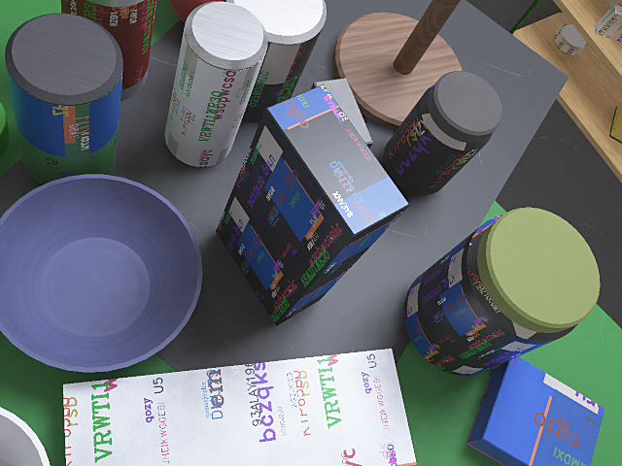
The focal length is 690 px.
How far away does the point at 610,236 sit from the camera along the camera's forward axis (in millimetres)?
1704

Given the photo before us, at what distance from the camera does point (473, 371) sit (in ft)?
1.678

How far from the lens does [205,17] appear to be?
0.430 meters

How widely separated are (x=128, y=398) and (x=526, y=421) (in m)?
0.282

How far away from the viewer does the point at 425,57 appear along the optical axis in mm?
635

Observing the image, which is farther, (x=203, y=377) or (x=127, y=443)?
(x=203, y=377)

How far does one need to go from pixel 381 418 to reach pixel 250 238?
154mm

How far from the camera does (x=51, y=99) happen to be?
393 millimetres

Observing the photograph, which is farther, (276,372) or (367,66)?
(367,66)

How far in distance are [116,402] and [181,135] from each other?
7.60 inches

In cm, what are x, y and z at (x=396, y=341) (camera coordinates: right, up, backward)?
(6.5, -8.3, -52.7)

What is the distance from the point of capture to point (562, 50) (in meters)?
1.894

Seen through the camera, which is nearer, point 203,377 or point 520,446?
point 203,377

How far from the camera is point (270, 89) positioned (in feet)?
1.720

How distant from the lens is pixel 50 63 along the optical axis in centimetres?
39.9

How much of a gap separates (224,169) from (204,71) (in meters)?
0.125

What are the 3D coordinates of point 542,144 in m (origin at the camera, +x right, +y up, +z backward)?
(0.593, 0.228, -1.763)

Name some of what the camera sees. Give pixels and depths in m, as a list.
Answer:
- jar [502,292]: 0.420 m
- bowl [95,273]: 0.478 m
- can [65,95]: 0.394 m
- box [534,419]: 0.505 m
